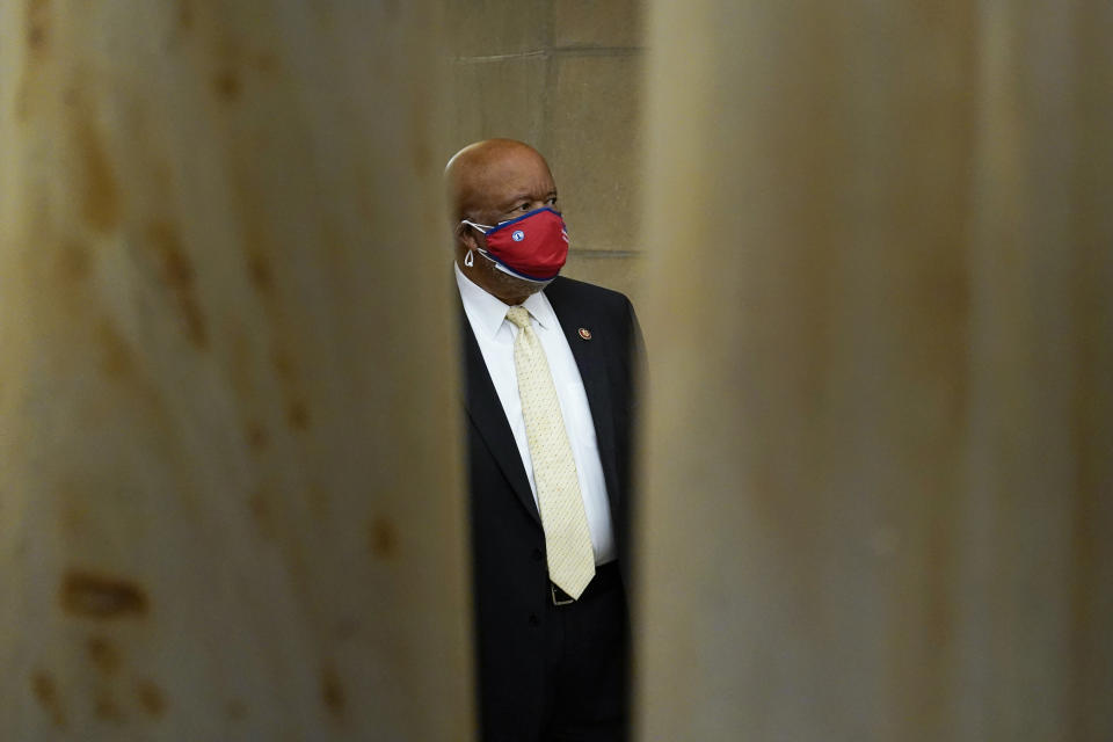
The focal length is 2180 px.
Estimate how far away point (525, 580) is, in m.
3.23
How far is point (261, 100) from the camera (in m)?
1.57
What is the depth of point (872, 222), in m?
1.56
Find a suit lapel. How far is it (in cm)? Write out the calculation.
Position in the image: (593, 382)
Endpoints: (558, 279), (613, 509)
Span in the image = √((613 − 558)² + (509 − 279)²) = 236 px
Actual span ≈ 37.2 cm
Depth = focal length × actual span / span in the image = 2180 × 37.2 / 236 = 343.6 cm
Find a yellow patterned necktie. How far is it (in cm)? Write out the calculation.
Position in the image: (551, 464)
Endpoints: (518, 306), (579, 596)
Span in the image = √((579 − 518)² + (596 − 306)²) = 296 px
Actual span ≈ 44.6 cm
Depth = focal length × actual span / span in the image = 2180 × 44.6 / 296 = 328.5 cm
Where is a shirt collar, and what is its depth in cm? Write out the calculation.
Position in the image: (495, 307)
Endpoints: (460, 297), (555, 319)
Span in the image = √((555 − 460)² + (319 − 297)²) = 98 px
Actual span ≈ 15.5 cm
Depth = focal length × actual span / span in the image = 2180 × 15.5 / 98 = 344.8 cm
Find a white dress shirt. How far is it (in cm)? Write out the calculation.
Position in the image: (567, 395)
Endpoints: (458, 266), (613, 558)
Span in the image = √((613 − 458)² + (558 − 266)²) = 331 px
Actual span ≈ 51.5 cm
Depth = focal length × actual span / span in the image = 2180 × 51.5 / 331 = 339.2 cm
